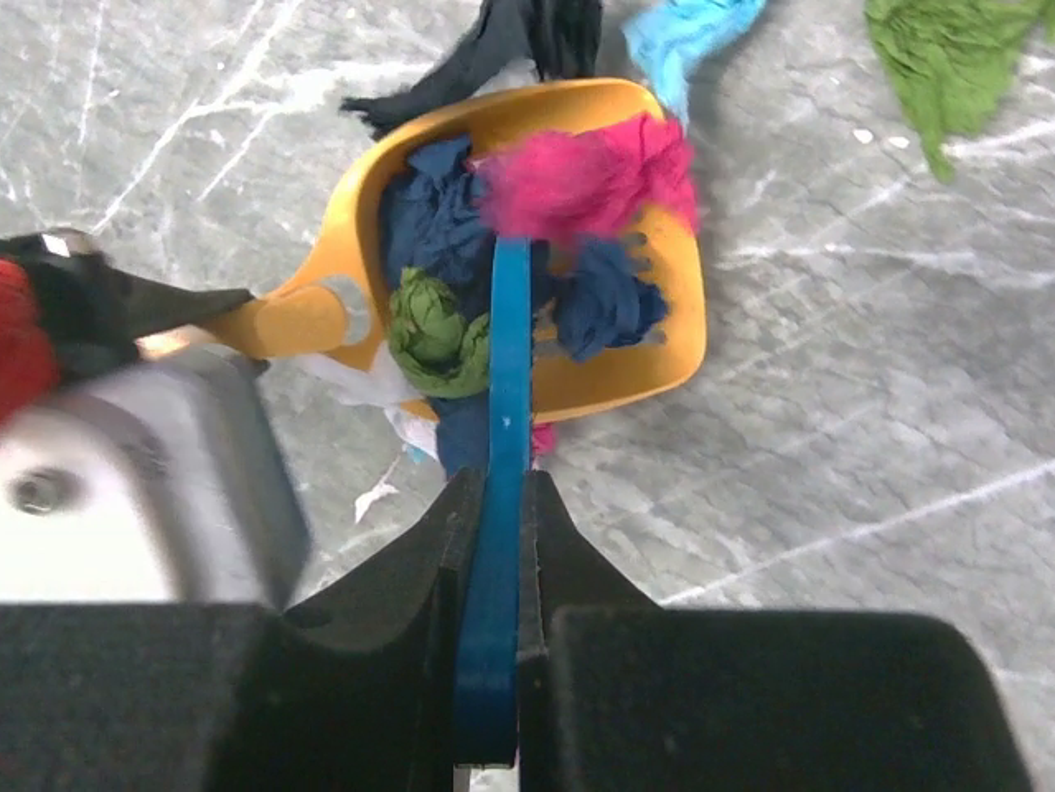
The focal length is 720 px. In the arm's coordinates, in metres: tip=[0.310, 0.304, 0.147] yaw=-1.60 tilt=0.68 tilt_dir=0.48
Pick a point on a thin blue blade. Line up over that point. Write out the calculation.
Thin blue blade: at (482, 708)
Going straight down, the gripper lands at: (631, 364)
Gap right in the image ≈ 0.025 m (measured in the arm's xy plane; from this camera angle, the point appears left of the landing spot)
Gap up in the image ≈ 0.000 m
Image right, in the arm's axes = (cos(yaw), sin(yaw)) = (cos(-1.60), sin(-1.60)) = (-0.029, -1.000)
Image up, in the arm's axes = (-sin(yaw), cos(yaw)) = (1.000, -0.029)
Move = gap right * image right + gap up * image up = 0.025 * (-0.029, -1.000) + 0.000 * (1.000, -0.029) = (-0.001, -0.025) m
New position = tip + move = (0.310, 0.304) + (-0.001, -0.025) = (0.309, 0.279) m
Distance to move = sqrt((-0.001)^2 + (-0.025)^2) = 0.025 m
Already lined up (within 0.02 m)? 0.025 >= 0.02, so no
